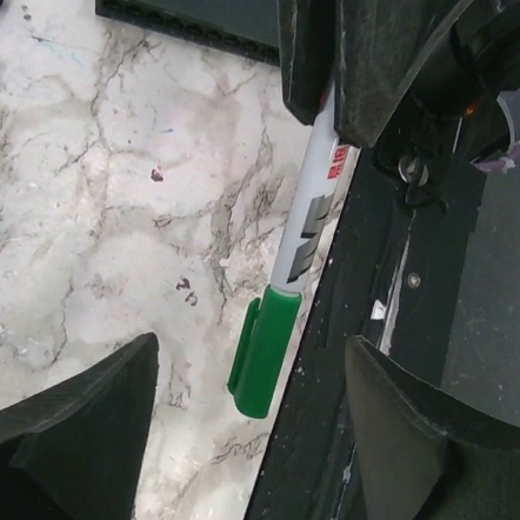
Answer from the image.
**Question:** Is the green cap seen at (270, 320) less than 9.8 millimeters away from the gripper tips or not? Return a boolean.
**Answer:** false

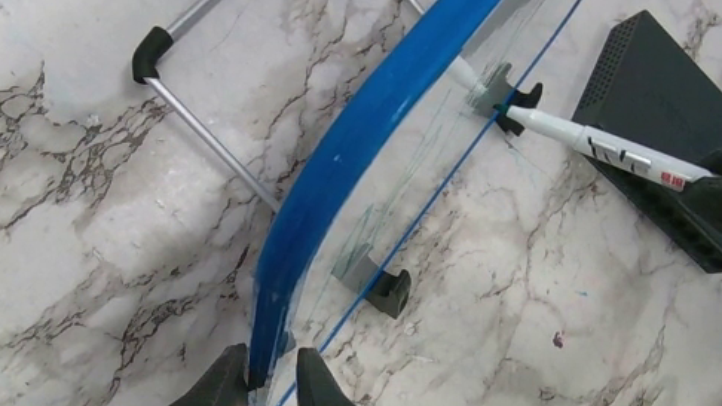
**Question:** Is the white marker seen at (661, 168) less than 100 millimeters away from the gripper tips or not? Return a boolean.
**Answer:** false

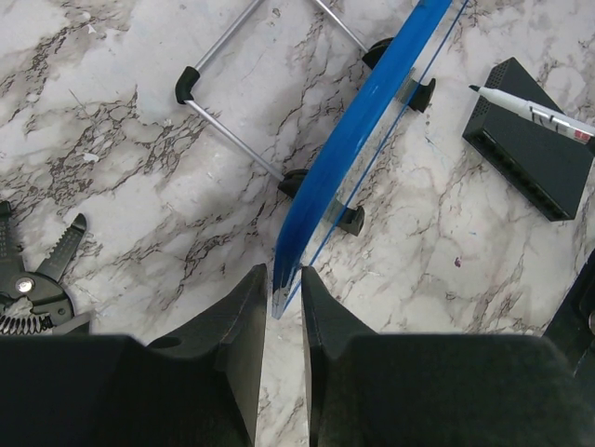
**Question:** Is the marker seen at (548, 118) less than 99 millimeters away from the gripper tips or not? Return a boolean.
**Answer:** false

